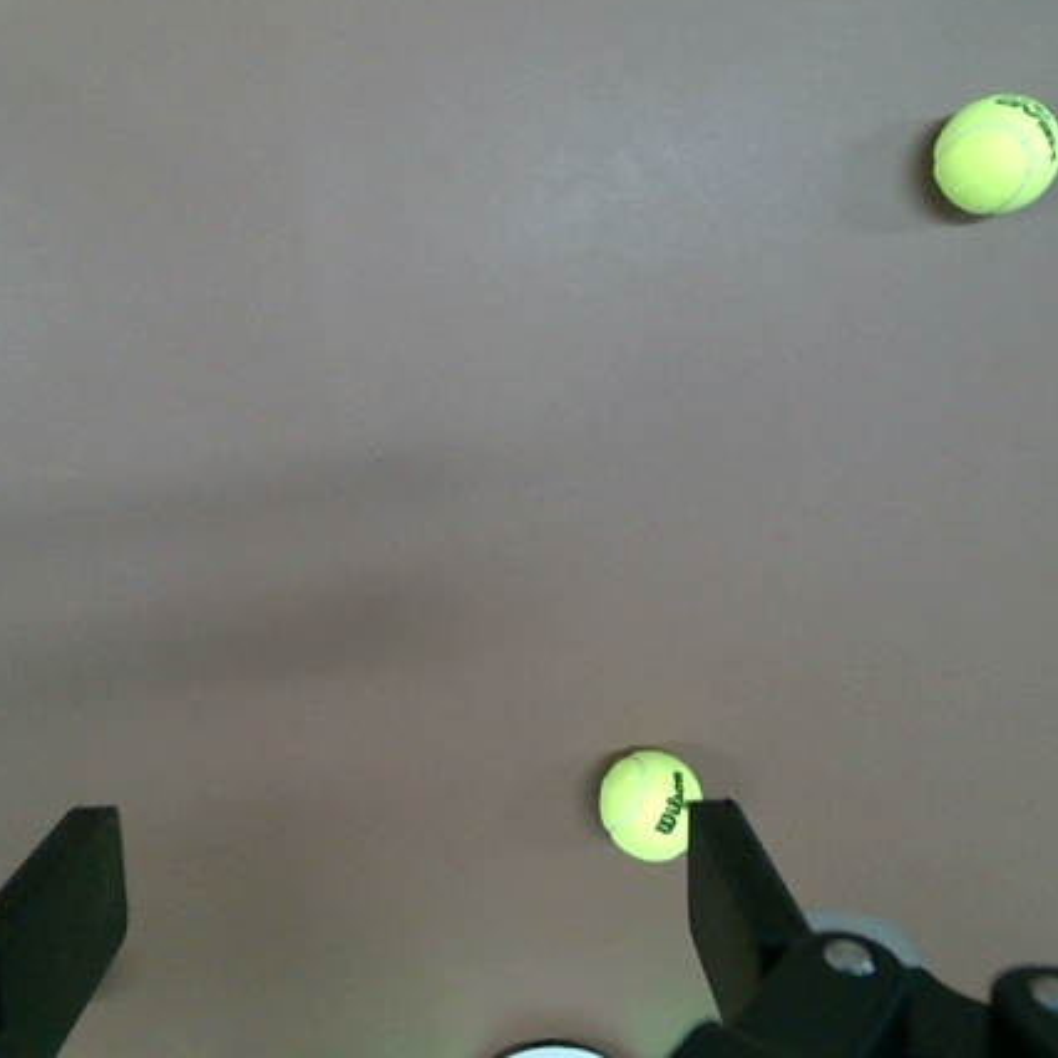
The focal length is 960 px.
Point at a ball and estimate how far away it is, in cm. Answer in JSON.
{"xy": [1002, 150], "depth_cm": 53.2}
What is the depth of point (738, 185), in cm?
59.1
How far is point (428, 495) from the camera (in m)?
0.63
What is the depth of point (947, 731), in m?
0.65
